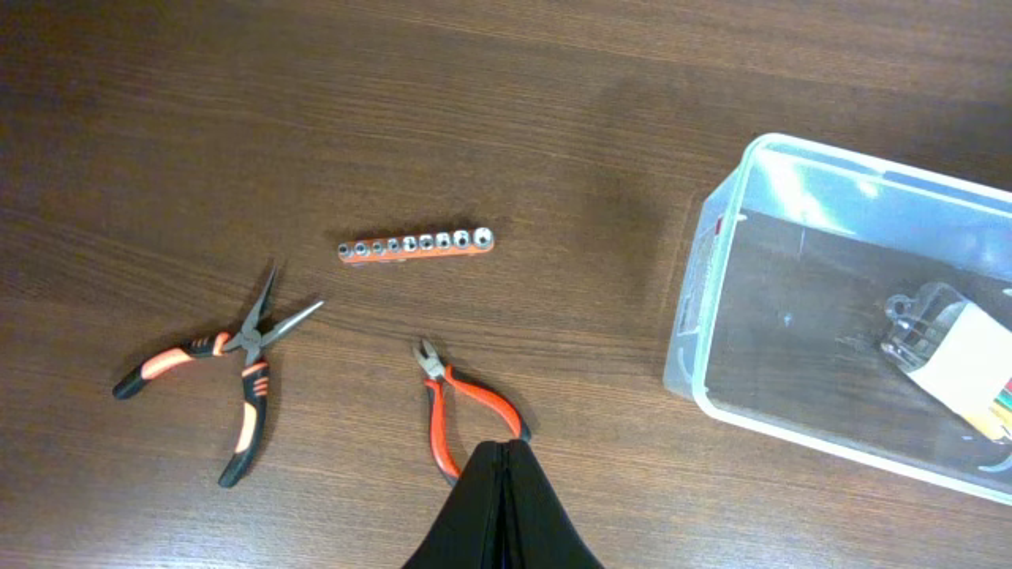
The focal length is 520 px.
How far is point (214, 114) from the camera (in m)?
0.43
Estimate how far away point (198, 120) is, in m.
0.43
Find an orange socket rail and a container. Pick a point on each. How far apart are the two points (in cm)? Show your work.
Orange socket rail: pixel (445, 244), depth ≈ 40.4 cm
Container: pixel (834, 229), depth ≈ 41.8 cm
Offset in the image plane ≈ 31.7 cm
Depth offset = 41.8 − 40.4 = 1.4 cm
Distance = √(offset in the image plane² + depth offset²) = √(31.7² + 1.4²) = 31.7 cm
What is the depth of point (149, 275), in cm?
40.7
